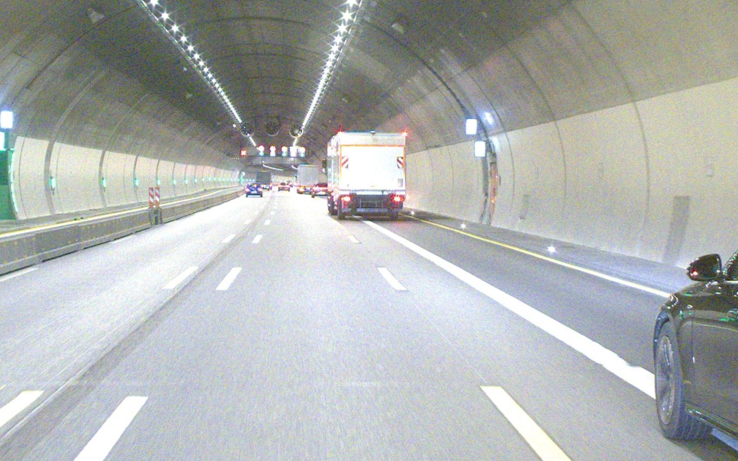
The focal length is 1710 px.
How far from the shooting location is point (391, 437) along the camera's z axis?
10.3 m

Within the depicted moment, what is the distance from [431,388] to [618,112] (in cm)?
2411

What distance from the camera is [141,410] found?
36.4 feet

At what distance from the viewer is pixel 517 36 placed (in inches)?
1663

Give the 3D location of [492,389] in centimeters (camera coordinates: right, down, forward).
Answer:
(91, 117, 1268)

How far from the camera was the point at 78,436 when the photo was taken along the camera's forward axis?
983 cm

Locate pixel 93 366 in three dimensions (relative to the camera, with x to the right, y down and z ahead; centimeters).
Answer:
(-217, 107, 1343)

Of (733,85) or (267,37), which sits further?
(267,37)

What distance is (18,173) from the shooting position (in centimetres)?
6009

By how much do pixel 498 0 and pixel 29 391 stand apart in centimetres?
2964

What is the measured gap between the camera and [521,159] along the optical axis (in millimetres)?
54591

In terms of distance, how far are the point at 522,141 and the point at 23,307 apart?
1384 inches

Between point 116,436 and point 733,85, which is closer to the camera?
point 116,436

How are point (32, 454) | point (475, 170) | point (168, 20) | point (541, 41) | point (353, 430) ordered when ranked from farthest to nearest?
point (475, 170) > point (168, 20) > point (541, 41) > point (353, 430) > point (32, 454)

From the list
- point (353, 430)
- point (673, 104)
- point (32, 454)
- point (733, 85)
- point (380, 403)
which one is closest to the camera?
point (32, 454)

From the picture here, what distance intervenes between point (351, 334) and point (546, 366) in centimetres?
315

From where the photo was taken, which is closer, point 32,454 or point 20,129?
point 32,454

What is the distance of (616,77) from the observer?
34.7 m

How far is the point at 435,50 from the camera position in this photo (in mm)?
57853

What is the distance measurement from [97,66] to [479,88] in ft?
50.6

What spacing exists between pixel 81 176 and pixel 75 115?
22.3 feet

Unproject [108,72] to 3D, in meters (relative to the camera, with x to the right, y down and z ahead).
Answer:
(-10.27, -6.20, 67.13)

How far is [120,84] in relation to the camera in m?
72.7
